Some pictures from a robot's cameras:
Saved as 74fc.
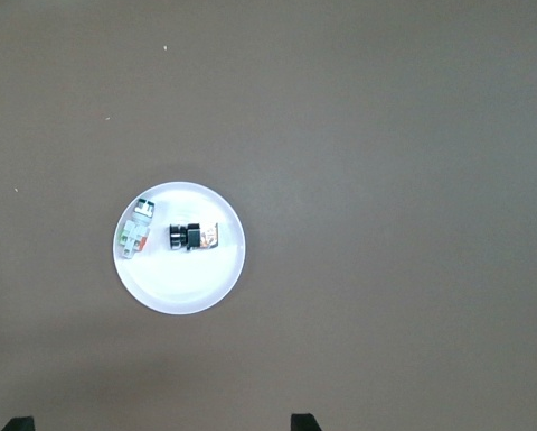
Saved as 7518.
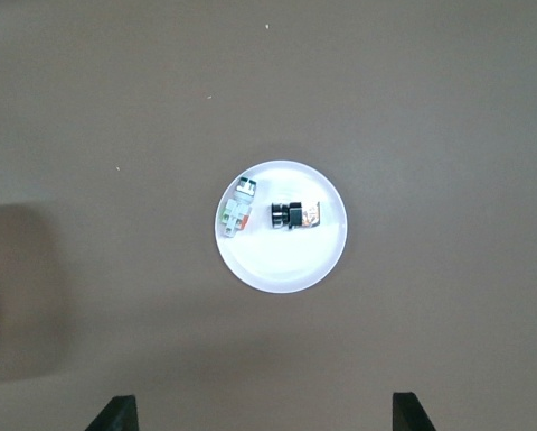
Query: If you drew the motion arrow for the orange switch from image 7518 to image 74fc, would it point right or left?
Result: left
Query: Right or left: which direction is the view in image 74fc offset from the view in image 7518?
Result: right
